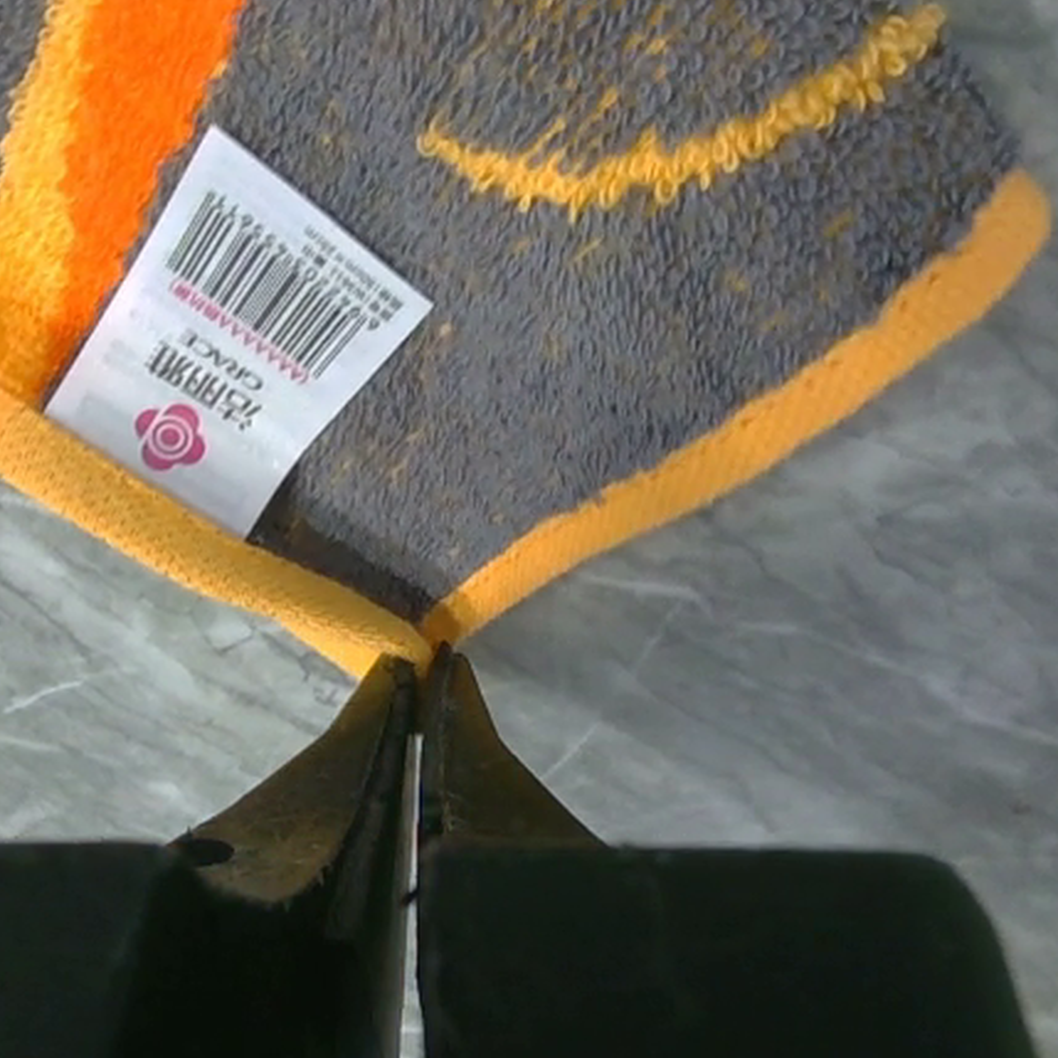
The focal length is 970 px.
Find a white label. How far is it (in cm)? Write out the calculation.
Location: (250, 316)
Endpoints: (132, 272), (339, 410)
Apparent span = √((339 − 132)² + (410 − 272)²) = 249 px
Real span ≈ 3.2 cm
Depth = focal length × real span ÷ apparent span = 970 × 3.2 ÷ 249 = 12.5 cm
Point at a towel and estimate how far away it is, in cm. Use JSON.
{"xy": [689, 200], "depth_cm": 10.3}
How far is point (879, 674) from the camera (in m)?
0.137
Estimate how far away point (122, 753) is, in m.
0.214
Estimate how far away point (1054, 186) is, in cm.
9.1
